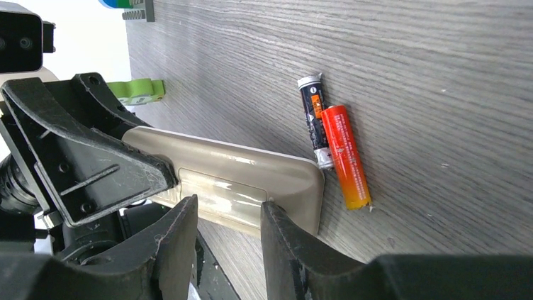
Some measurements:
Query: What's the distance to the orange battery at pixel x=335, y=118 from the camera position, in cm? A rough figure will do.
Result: 12 cm.
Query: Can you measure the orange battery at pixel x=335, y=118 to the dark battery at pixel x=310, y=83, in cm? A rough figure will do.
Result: 2 cm.
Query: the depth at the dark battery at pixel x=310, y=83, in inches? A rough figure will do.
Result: 5 in.
